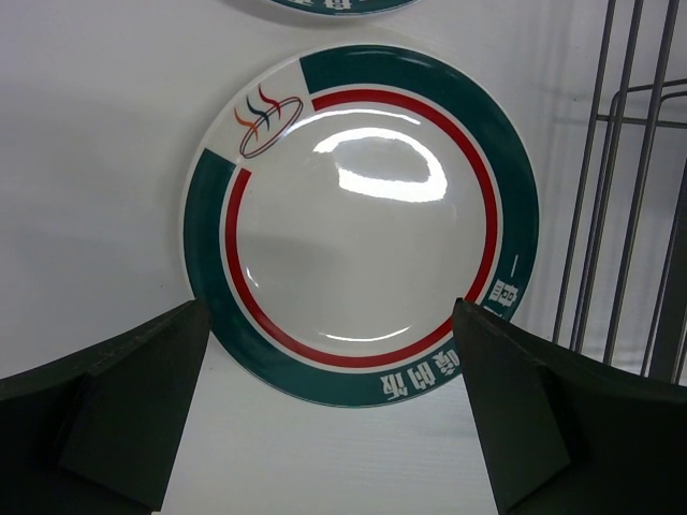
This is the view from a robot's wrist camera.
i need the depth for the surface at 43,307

21.8 cm, roughly.

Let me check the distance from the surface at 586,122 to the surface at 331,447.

About 25.6 cm apart.

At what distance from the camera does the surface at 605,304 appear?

About 28.2 cm from the camera.

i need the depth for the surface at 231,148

21.2 cm, roughly.

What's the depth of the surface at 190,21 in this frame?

Estimated at 20.5 cm.

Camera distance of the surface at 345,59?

The surface at 345,59 sits about 20.9 cm away.

